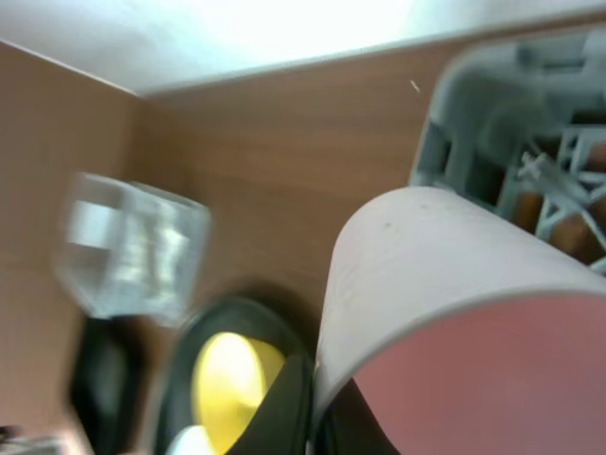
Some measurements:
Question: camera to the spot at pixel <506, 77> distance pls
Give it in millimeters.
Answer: 220

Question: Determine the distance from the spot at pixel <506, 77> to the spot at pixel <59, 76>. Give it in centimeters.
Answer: 86.6

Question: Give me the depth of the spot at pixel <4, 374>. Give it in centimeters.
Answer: 81.2

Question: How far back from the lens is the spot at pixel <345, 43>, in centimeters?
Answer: 42.3

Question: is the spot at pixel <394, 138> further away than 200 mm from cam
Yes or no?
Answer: yes

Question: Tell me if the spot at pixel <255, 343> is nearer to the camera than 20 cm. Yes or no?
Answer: no

